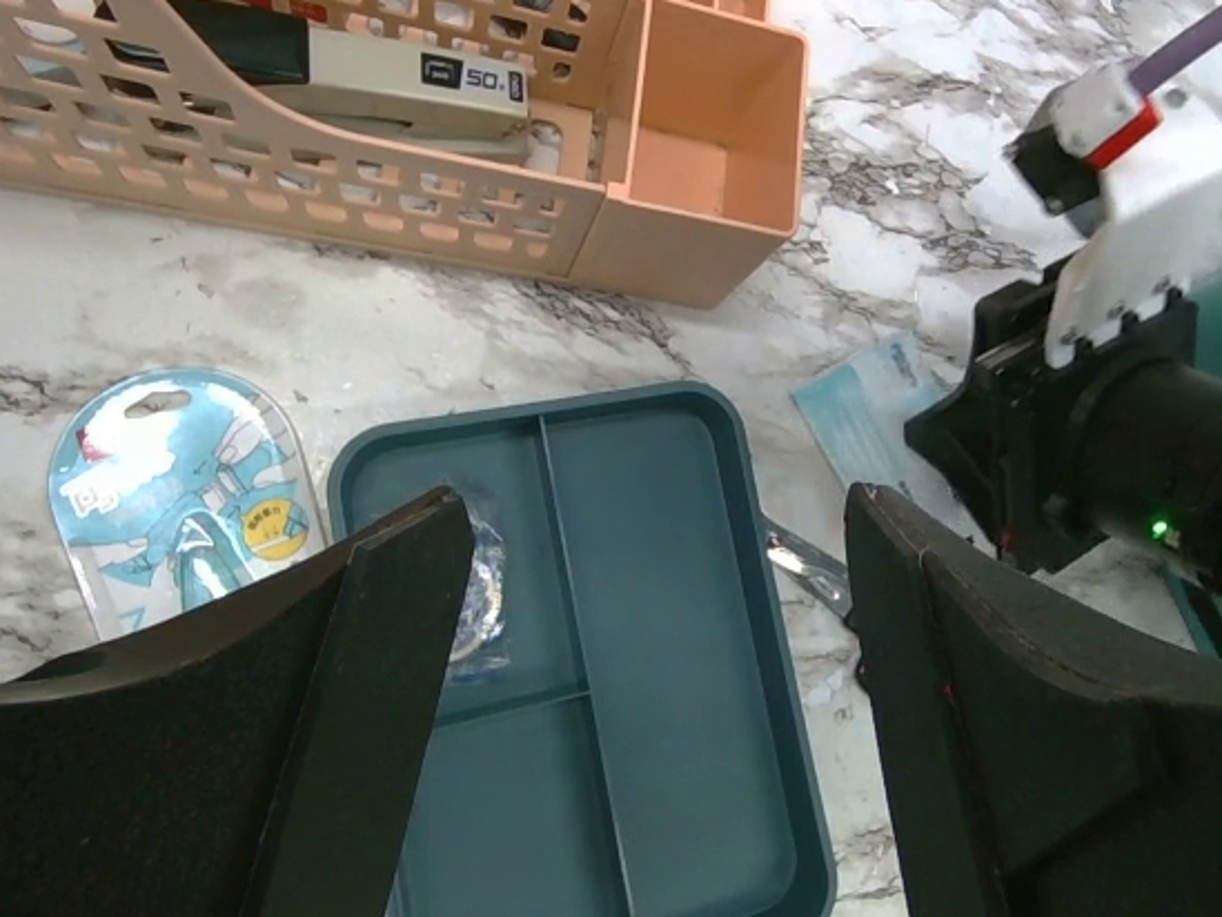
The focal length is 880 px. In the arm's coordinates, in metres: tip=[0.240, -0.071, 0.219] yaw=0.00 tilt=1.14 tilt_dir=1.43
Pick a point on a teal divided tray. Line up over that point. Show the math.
Teal divided tray: pixel (628, 771)
Going straight down, the gripper lands at: (522, 567)
Error right in the picture ≈ 0.044 m
Error up in the picture ≈ -0.077 m
Picture right, in the arm's axes = (cos(yaw), sin(yaw)) = (cos(0.00), sin(0.00)) = (1.000, 0.000)
Picture up, in the arm's axes = (-sin(yaw), cos(yaw)) = (0.000, 1.000)
Move = error right · picture right + error up · picture up = 0.044 · (1.000, 0.000) + (-0.077) · (0.000, 1.000) = (0.044, -0.077) m
New position = tip + move = (0.240, -0.071) + (0.044, -0.077) = (0.284, -0.148) m
Distance to move = √(0.044² + (-0.077)²) = 0.089 m
Lined up before the move (within 0.02 m)? 0.089 ≥ 0.02, so no
